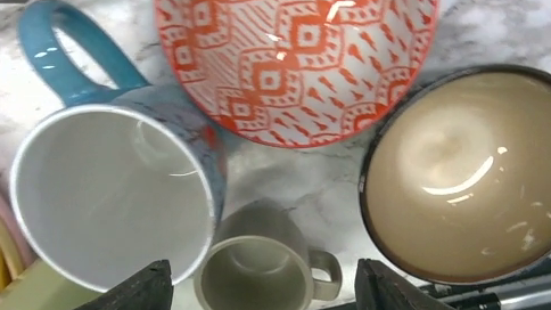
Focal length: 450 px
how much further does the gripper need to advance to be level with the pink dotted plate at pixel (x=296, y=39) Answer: approximately 13.8 cm
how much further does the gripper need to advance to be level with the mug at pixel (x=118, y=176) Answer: approximately 8.0 cm
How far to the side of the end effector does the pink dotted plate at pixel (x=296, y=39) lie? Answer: right 1.3 cm
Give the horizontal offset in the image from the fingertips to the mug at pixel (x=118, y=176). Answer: left 7.8 cm
